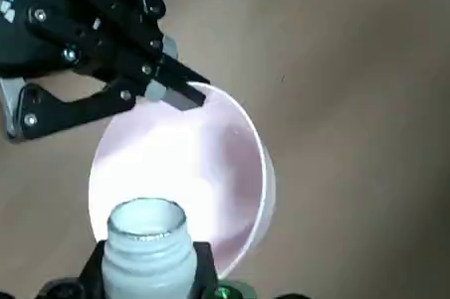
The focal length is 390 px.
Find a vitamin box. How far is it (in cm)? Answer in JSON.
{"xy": [149, 283], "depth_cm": 11.6}
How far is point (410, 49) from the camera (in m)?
0.444
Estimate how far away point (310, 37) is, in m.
0.495
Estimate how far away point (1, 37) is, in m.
0.157
